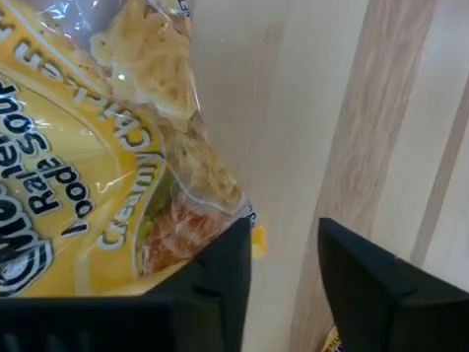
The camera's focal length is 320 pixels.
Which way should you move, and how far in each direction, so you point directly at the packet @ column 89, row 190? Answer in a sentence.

I'd say 2.6 inches to the left and 0.6 inches up.

